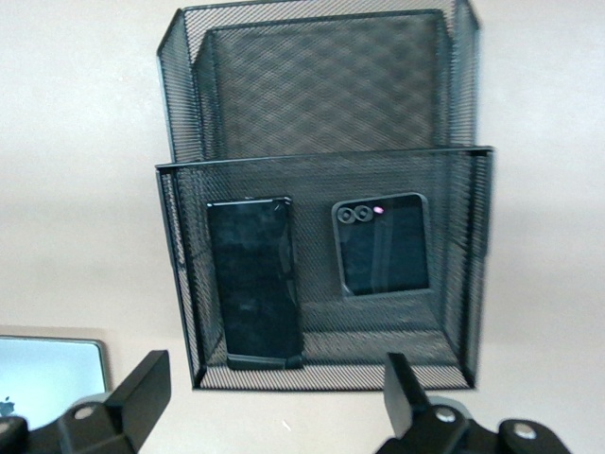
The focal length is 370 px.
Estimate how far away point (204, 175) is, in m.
0.306
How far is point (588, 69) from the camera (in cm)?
37.3
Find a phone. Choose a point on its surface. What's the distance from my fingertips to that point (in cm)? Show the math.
Where the fingertips would meet: at (280, 361), depth ≈ 16.4 cm
Phone: at (250, 231), depth ≈ 29.5 cm
Ahead = object depth - fingertip depth = 29.5 - 16.4 = 13.1 cm
Right of the fingertips ≈ -3.3 cm
Down from the fingertips ≈ -5.8 cm
Straight-line distance = √(ahead² + right² + down²) = √(13.1² + (-3.3)² + (-5.8)²) = 14.7 cm
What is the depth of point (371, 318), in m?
0.428
